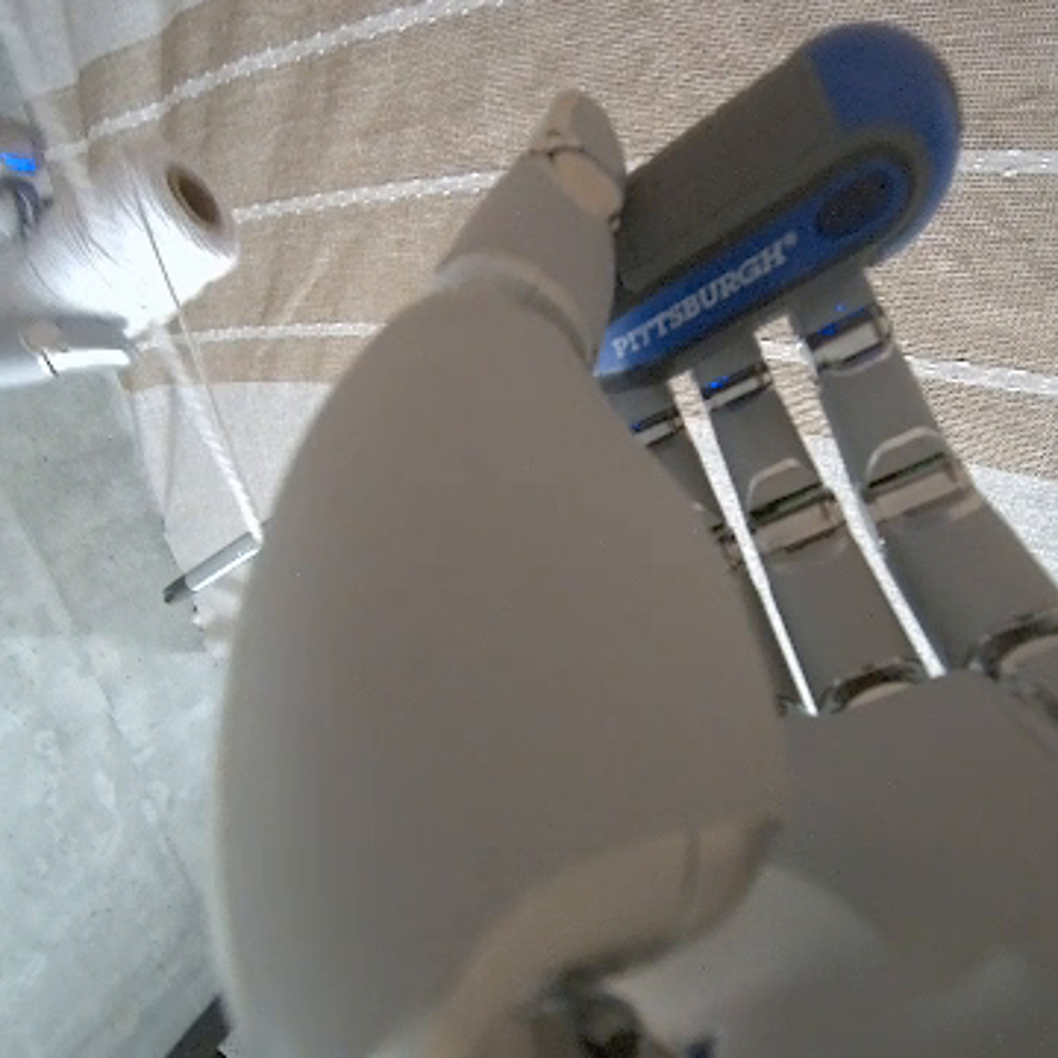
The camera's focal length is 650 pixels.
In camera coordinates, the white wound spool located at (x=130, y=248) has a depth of 10.3 in.
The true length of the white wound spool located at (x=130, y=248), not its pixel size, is 3.2 in.
